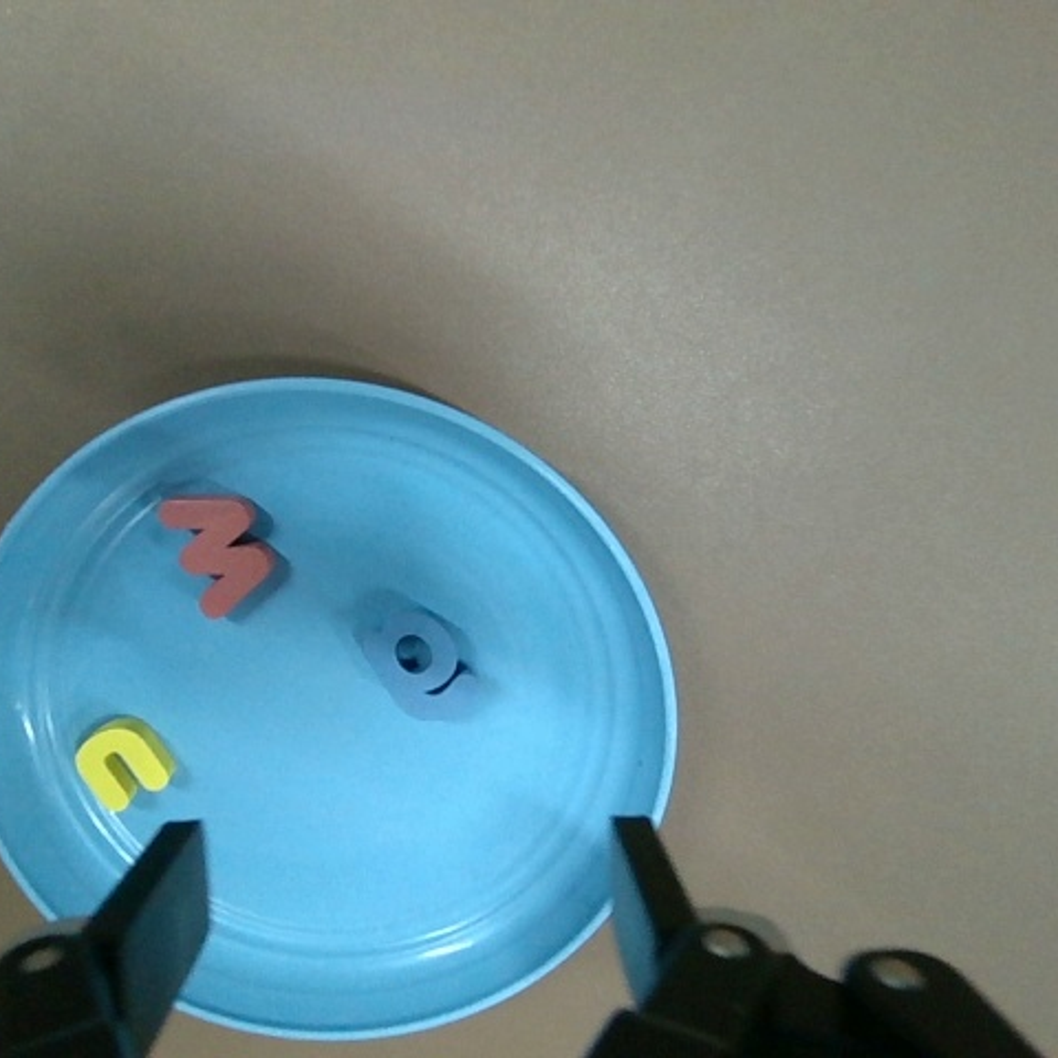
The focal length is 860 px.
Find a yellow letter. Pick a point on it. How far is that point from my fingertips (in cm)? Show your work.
Where the fingertips would meet: pixel (409, 843), depth ≈ 16.4 cm
Yellow letter: pixel (124, 763), depth ≈ 25.3 cm
Forward = object depth − fingertip depth = 25.3 − 16.4 = 8.9 cm
Right of the fingertips ≈ -9.1 cm
Down from the fingertips ≈ 0.9 cm
Straight-line distance = √(forward² + right² + down²) = √(8.9² + (-9.1)² + 0.9²) = 12.8 cm
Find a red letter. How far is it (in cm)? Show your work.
Position in the image: (217, 556)
Opposite edges: (200, 496), (248, 597)
Span in pixels = √((248 − 200)² + (597 − 496)²) = 112 px
True span ≈ 3.1 cm
Depth = focal length × true span / span in pixels = 860 × 3.1 / 112 = 23.8 cm
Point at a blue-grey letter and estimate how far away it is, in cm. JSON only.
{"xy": [411, 657], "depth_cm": 24.6}
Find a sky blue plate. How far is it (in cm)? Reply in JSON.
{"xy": [527, 552], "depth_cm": 23.6}
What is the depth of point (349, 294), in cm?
22.8
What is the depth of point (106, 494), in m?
0.227
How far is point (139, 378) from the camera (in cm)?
23.3
